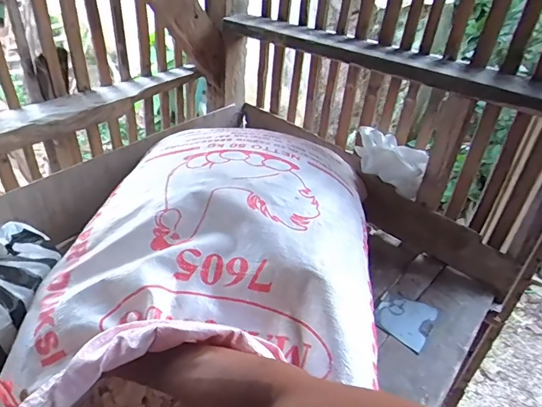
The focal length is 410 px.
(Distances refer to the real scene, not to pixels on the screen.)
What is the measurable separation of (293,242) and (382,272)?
1.146 feet

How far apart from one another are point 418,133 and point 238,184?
0.528m

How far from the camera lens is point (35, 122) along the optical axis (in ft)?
2.563

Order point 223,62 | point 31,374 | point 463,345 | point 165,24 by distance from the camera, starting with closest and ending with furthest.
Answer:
point 31,374 → point 463,345 → point 165,24 → point 223,62

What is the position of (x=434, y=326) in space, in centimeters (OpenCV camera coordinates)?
(29.6, 22.4, 75.0)

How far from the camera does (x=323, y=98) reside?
3.286 ft

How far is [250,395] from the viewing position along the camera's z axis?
38.5 cm

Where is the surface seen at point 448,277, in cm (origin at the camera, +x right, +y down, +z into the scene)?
(37.0, 15.4, 86.1)

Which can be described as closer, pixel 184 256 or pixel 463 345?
pixel 184 256

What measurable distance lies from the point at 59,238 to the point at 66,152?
21.7 cm

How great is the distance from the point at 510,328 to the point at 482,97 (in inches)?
54.31

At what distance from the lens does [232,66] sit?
3.575 feet

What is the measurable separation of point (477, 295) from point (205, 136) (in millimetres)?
624

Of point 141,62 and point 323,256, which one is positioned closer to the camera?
point 323,256

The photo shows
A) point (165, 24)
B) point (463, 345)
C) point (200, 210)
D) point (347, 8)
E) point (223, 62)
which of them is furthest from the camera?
point (223, 62)

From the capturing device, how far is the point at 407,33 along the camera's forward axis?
0.820m

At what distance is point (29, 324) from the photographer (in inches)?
21.35

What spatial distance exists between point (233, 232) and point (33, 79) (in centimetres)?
55.5

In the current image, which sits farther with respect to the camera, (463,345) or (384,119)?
(384,119)

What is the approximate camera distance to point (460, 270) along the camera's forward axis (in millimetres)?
870

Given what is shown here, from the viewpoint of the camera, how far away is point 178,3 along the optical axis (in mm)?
921

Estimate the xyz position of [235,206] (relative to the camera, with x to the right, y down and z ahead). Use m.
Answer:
(-0.052, 0.005, 0.610)

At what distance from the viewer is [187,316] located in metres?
0.533
